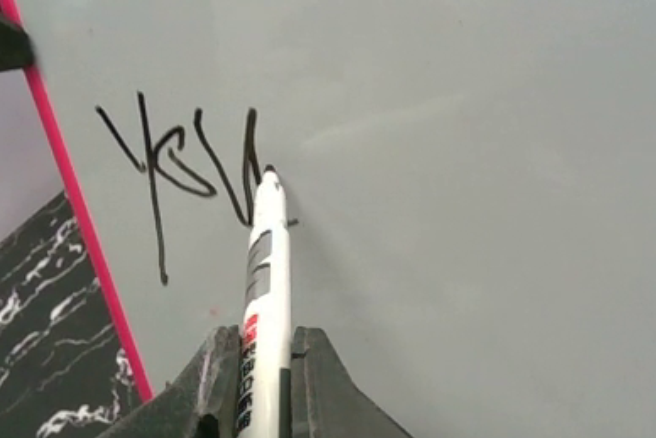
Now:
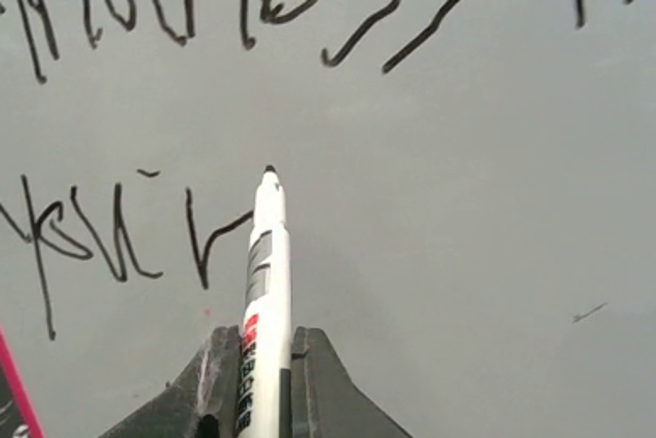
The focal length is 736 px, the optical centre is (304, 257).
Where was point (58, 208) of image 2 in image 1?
[178, 134]
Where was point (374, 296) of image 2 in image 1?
[565, 273]
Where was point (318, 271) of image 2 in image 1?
[496, 235]
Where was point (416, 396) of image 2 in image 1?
[601, 398]
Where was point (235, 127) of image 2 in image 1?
[409, 45]
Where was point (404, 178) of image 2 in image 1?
[635, 125]
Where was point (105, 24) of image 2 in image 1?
out of view
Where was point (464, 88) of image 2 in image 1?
out of view
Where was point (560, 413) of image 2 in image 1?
out of view
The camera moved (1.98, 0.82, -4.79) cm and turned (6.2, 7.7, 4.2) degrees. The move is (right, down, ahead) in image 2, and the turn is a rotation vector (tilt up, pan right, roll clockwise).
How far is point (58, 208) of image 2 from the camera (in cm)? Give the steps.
Same point in image 1: (178, 134)
Lens distortion: small
Without the rotation = (178, 134) rotated by (-6.2, -7.7, -4.2) degrees = (69, 225)
Disparity in y = 225 - 208 = 17 px
Pixels from centre = 225 - 257 = -32 px
Depth = (focal length * move down - pixels from centre * move ahead) / disparity = (736 * 0.82 - (-32) * (-4.79)) / 17 = (603.52 - 153.28) / 17 = 450.24 / 17 = 26.5 cm
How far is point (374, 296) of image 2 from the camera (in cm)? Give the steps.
Same point in image 1: (565, 273)
Lens distortion: small
Without the rotation = (565, 273) rotated by (-6.2, -7.7, -4.2) degrees = (463, 336)
Disparity in x = 463 - 374 = 89 px
Pixels from centre = 463 - 304 = 159 px
Depth = (focal length * move right - pixels from centre * move ahead) / disparity = (736 * 1.98 - 159 * (-4.79)) / 89 = (1457.28 - (-761.61)) / 89 = 2218.89 / 89 = 24.9 cm
